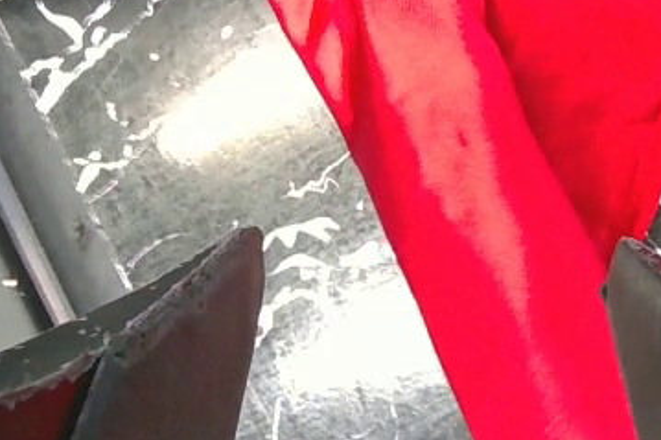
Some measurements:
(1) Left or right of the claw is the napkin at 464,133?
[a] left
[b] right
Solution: b
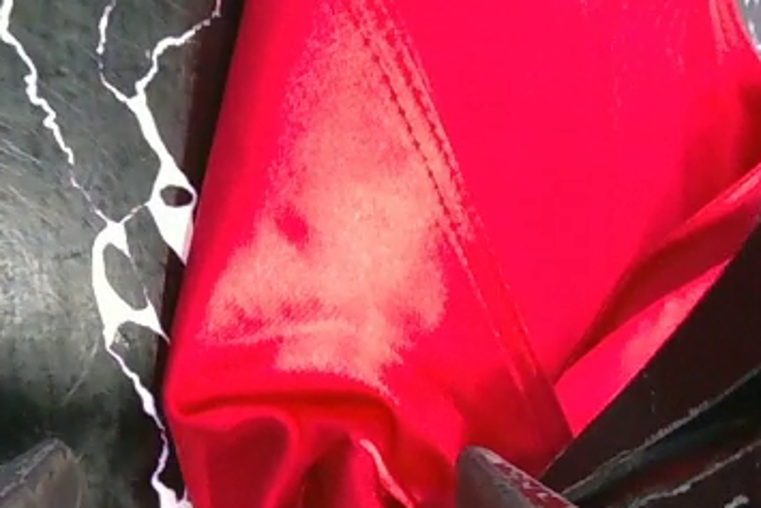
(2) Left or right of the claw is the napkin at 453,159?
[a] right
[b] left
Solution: a
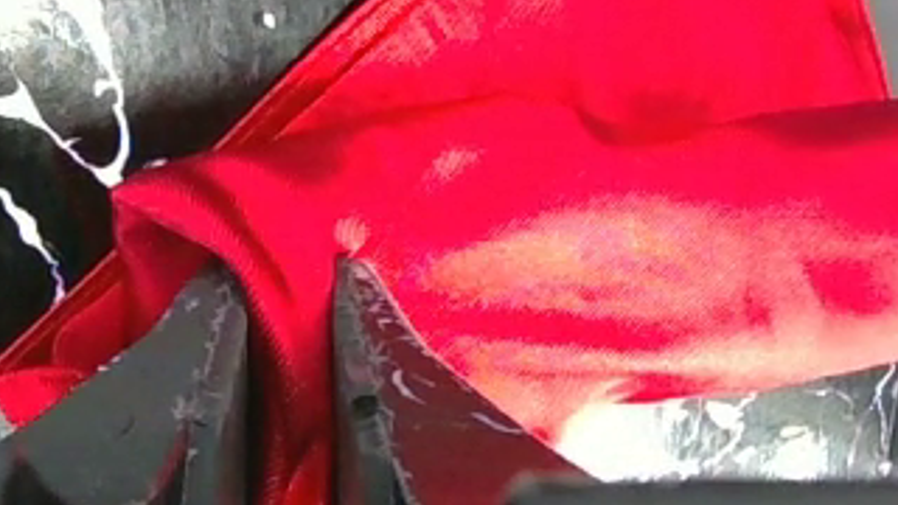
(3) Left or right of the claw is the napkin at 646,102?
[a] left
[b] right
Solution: b
